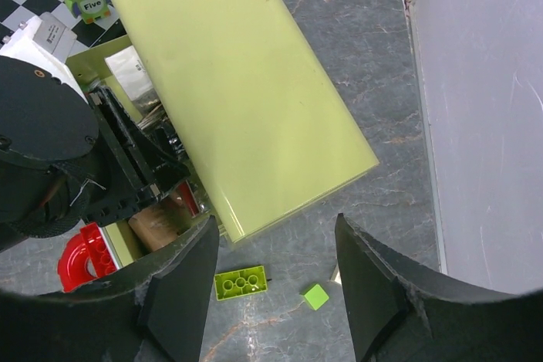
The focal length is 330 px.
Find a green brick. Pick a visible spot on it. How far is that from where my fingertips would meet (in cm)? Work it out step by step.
Where the fingertips would meet: at (276, 224), depth ≈ 15.0 cm
Green brick: at (241, 282), depth ≈ 42.9 cm
Forward = object depth − fingertip depth = 42.9 − 15.0 = 27.9 cm
Right of the fingertips ≈ -4.8 cm
Down from the fingertips ≈ 10.6 cm
Total distance = √(forward² + right² + down²) = √(27.9² + (-4.8)² + 10.6²) = 30.2 cm
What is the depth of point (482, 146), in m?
0.48
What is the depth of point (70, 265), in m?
0.40
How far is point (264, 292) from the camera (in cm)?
44.3
